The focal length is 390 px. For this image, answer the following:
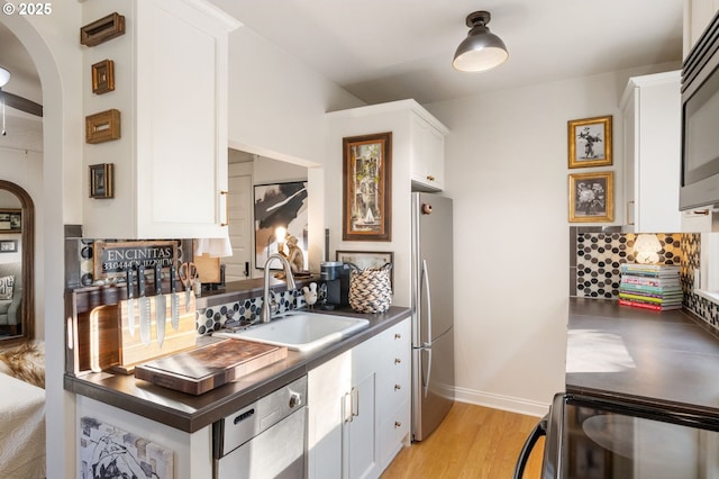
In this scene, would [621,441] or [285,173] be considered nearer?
[621,441]

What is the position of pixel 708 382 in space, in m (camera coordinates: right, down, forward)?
(1.13, 0.47, 1.28)

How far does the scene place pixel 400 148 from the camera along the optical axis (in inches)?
103

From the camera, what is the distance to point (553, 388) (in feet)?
9.66

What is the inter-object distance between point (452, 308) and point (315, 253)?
1201 mm

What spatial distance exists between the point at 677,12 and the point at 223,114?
7.51ft

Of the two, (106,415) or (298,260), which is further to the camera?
(298,260)

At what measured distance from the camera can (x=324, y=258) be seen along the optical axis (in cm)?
284

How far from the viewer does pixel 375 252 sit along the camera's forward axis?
8.90ft

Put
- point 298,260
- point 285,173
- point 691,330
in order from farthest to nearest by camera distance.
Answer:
point 285,173 → point 298,260 → point 691,330

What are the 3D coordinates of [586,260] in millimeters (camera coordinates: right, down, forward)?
(1642, 150, 2844)

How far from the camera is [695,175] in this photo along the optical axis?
935 millimetres

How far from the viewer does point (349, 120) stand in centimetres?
280

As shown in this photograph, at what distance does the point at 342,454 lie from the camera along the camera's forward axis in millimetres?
1820

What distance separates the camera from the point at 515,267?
3039mm

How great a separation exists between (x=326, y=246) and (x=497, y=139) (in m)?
1.58

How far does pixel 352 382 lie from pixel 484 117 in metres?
2.31

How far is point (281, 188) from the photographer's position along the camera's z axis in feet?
13.5

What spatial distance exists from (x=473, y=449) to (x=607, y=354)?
4.32 ft

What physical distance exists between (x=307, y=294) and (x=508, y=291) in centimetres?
161

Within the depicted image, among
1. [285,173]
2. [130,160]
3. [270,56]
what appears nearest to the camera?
[130,160]

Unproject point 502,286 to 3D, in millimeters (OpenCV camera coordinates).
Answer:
(1117, 364, 3074)
